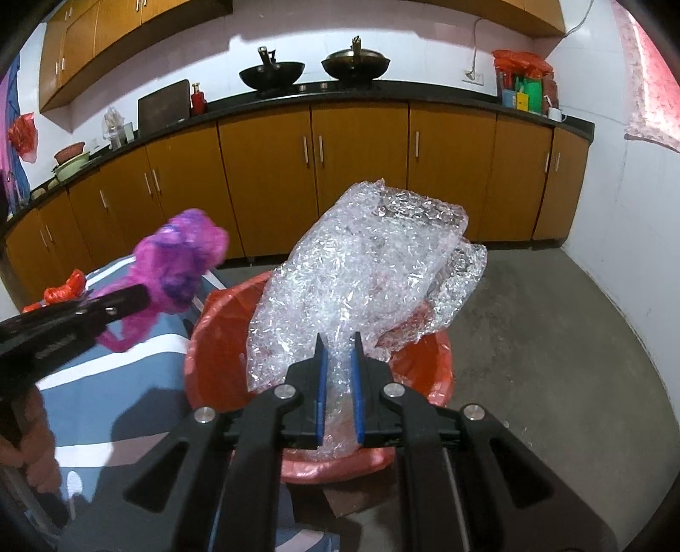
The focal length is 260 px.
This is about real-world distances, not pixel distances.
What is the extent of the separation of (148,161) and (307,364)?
1281 millimetres

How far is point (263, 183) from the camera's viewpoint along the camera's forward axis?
1003mm

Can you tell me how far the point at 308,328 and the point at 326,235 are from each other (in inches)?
2.63

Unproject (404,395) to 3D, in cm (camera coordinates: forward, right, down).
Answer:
(7.4, 2.0, 3.7)

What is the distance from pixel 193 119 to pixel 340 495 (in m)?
1.292

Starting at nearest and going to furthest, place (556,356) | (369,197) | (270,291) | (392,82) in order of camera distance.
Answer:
1. (270,291)
2. (369,197)
3. (556,356)
4. (392,82)

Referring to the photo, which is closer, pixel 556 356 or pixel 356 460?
pixel 356 460

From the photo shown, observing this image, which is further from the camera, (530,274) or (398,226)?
(530,274)

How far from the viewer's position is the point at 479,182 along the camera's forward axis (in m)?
1.014

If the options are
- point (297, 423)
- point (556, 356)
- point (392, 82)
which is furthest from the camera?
point (392, 82)

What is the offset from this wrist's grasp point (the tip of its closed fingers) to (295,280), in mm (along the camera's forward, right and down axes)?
(17, -25, -35)

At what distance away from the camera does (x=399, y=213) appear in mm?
172

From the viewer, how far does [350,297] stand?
12.5 cm

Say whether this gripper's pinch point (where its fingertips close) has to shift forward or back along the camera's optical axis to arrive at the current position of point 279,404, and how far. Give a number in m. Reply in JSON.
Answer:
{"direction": "back", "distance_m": 0.060}

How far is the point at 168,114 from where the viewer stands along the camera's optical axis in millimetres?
1128

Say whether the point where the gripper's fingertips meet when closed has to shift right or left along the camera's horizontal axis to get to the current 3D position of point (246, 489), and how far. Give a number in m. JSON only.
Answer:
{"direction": "left", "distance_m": 0.021}

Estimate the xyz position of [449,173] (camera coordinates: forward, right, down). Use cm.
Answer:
(99.5, 47.8, -45.1)

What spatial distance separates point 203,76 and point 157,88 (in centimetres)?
35.9

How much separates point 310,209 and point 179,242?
983 mm

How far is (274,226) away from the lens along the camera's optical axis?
1129 millimetres

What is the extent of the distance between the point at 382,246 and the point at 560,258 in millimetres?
1693

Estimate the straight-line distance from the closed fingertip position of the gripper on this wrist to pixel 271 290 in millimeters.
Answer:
52

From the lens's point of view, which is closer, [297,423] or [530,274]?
[297,423]

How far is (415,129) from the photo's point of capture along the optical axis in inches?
34.89

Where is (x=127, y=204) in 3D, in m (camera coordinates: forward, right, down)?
(0.973, -1.082, -0.370)

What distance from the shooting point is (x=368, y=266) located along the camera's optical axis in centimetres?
13.6

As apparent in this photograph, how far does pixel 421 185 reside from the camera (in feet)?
3.392
